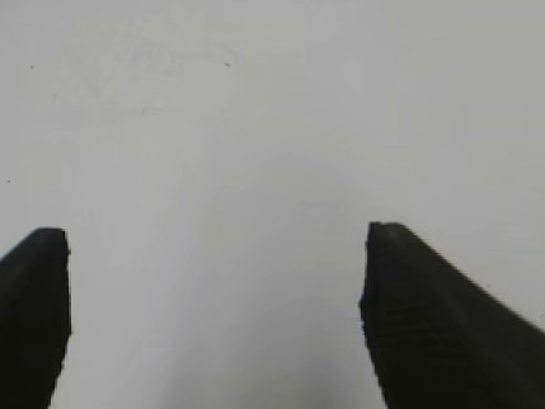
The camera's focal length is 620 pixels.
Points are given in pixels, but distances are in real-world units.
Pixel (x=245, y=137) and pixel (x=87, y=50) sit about 14 cm from each other.
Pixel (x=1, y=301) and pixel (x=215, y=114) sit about 35 cm from each other.
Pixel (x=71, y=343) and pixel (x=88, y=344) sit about 1 cm from each other.
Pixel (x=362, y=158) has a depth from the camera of 42 cm.
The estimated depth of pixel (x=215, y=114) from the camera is 43 cm.
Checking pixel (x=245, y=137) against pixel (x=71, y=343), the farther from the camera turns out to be pixel (x=245, y=137).
